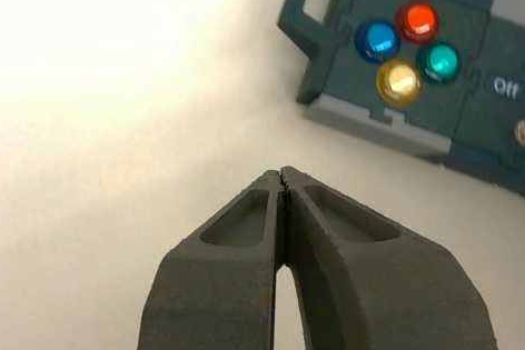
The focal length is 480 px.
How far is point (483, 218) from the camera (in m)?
0.420
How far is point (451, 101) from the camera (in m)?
0.344
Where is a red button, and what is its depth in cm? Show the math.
Pixel: (415, 19)
Edge pixels: (395, 22), (437, 22)
Size in pixels = 437 - 395 = 42 px
Actual size: about 3.0 cm
Depth = focal length * actual size / size in pixels = 480 * 3.0 / 42 = 34.3 cm
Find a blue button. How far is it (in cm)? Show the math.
Pixel: (376, 36)
Edge pixels: (355, 41), (398, 41)
Size in pixels = 398 - 355 = 43 px
Actual size: about 3.0 cm
Depth = focal length * actual size / size in pixels = 480 * 3.0 / 43 = 33.5 cm
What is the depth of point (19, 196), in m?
0.405
